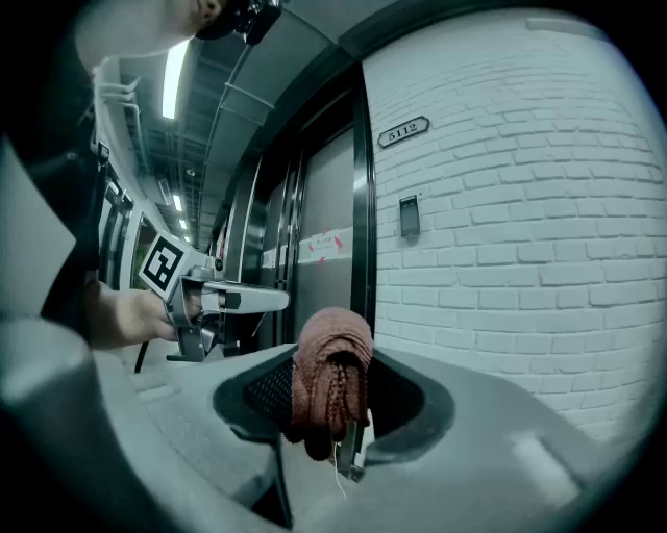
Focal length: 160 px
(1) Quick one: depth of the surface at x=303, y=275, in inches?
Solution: 50.7 in.
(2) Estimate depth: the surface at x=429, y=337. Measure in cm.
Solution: 45.8 cm.
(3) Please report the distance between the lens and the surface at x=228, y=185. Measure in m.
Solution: 2.666 m.
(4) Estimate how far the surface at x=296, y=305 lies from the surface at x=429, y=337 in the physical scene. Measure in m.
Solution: 1.086 m.
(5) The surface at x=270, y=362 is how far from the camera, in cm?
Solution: 6.7 cm.
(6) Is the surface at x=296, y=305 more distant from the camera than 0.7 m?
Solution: Yep.
